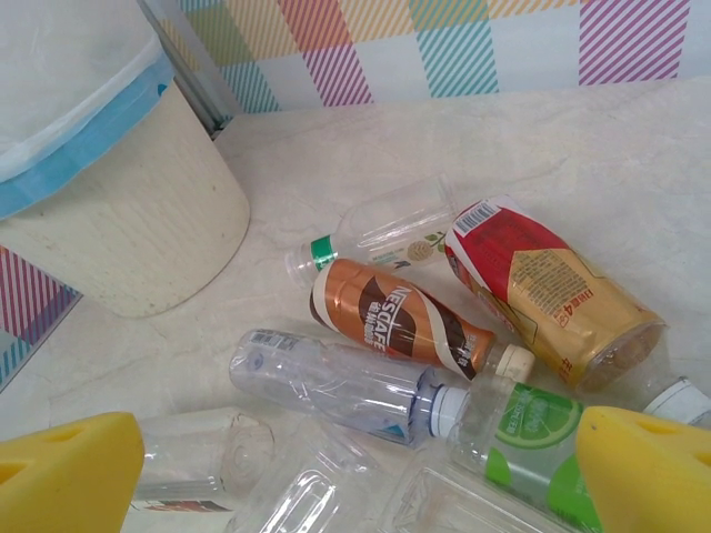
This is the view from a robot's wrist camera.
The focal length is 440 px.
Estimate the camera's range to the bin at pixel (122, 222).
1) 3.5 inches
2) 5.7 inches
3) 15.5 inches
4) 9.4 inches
3
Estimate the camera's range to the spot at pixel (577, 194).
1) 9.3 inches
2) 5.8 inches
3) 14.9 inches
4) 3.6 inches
3
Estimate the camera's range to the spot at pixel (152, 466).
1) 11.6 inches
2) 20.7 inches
1
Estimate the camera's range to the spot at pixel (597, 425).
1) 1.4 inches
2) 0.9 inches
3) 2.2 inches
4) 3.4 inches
4
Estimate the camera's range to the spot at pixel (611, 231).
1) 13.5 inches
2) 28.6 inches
1
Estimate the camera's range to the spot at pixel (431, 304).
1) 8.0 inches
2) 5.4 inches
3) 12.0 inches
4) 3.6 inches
3
